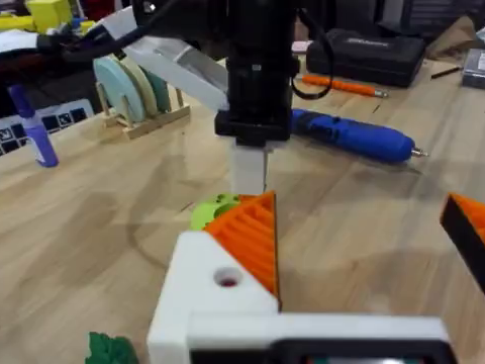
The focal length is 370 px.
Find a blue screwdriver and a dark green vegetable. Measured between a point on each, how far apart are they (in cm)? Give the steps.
Blue screwdriver: at (353, 135), depth ≈ 52.7 cm
Dark green vegetable: at (107, 348), depth ≈ 27.6 cm
Offset across the image ≈ 30.6 cm
Depth offset = 52.7 − 27.6 = 25.1 cm
Total distance = √(offset across the image² + depth offset²) = √(30.6² + 25.1²) = 39.6 cm
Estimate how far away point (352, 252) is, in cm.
39.1
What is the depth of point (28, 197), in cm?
47.0
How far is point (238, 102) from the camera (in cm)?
31.8
